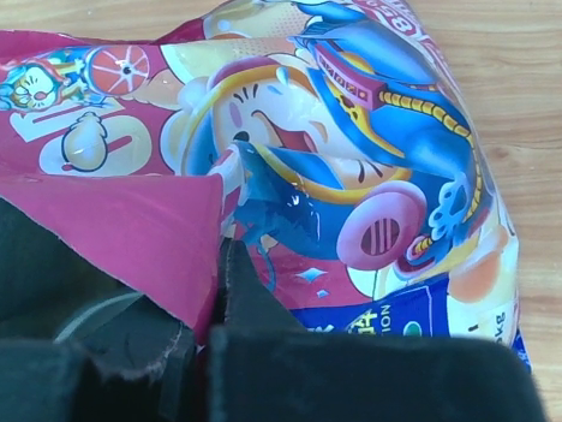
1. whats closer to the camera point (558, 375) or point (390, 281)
point (390, 281)
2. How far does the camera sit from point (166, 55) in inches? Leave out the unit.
6.5
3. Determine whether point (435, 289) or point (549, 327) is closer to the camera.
point (435, 289)
